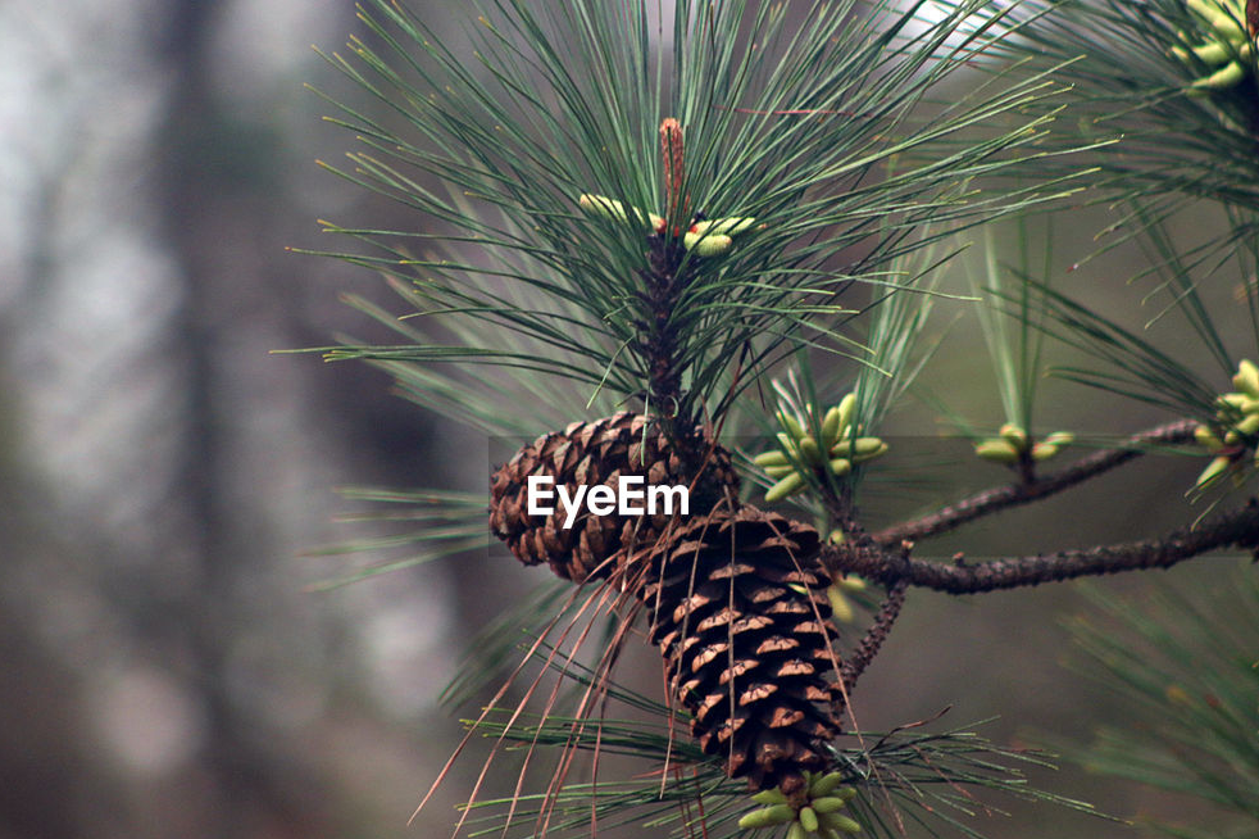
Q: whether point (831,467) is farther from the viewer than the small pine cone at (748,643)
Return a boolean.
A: true
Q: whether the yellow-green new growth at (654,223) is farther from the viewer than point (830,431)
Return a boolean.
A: false
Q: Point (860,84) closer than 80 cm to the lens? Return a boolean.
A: true
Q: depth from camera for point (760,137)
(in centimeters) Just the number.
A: 33.3
